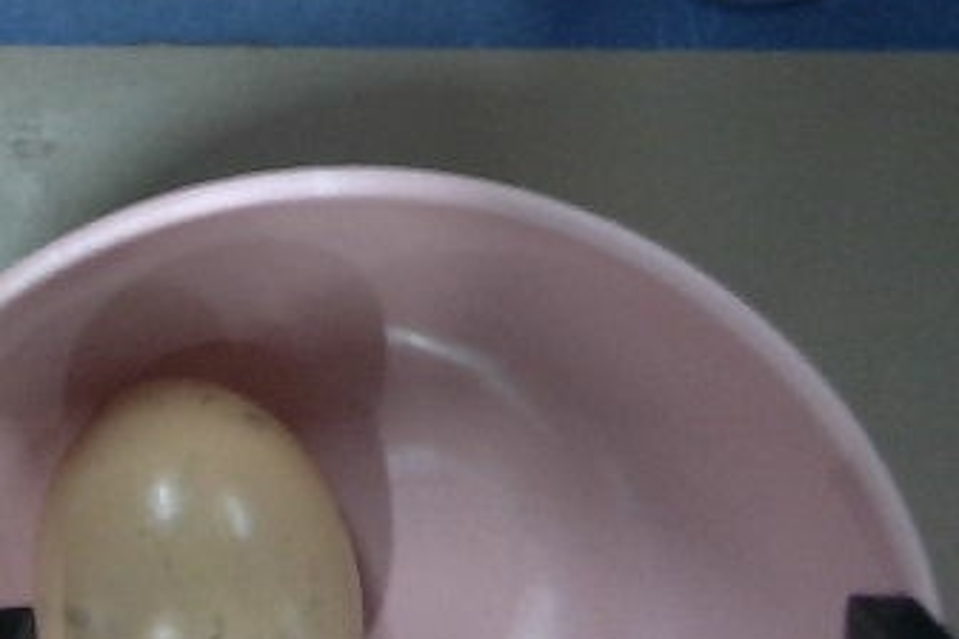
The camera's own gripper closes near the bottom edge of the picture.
[request] Give me the fingertip distance to the egg.
(1) 5.9 cm (2) 2.9 cm (3) 11.8 cm
[reply] 2
